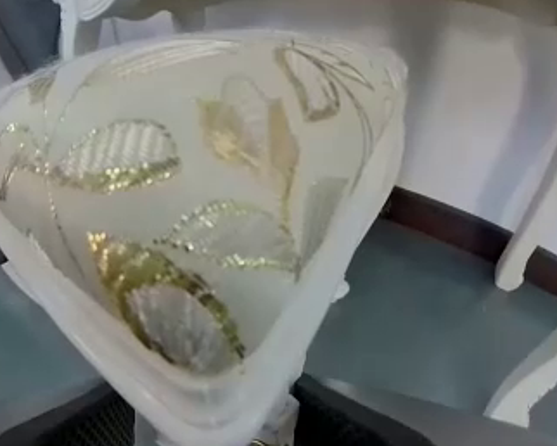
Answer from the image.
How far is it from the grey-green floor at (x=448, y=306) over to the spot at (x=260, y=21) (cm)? 80.0 cm
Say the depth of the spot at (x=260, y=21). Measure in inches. 23.7 in
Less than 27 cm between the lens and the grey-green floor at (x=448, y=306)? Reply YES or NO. NO
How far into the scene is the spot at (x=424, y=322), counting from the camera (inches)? 19.0 in
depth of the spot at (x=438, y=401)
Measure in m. 0.361 m
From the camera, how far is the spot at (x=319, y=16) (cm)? 54.6 cm
